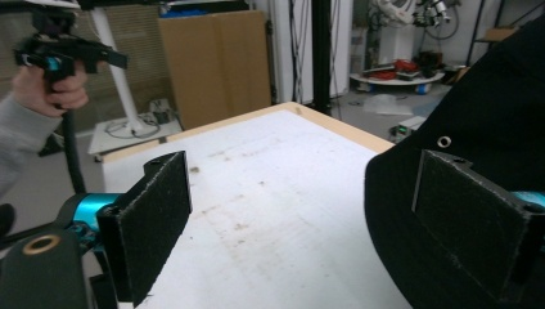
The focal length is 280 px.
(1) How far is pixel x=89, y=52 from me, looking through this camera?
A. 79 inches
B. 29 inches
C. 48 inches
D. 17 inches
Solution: D
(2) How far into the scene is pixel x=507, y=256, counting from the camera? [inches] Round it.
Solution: 2 inches
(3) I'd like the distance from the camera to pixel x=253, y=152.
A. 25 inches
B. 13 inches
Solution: A
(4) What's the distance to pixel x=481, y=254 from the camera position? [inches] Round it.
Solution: 3 inches
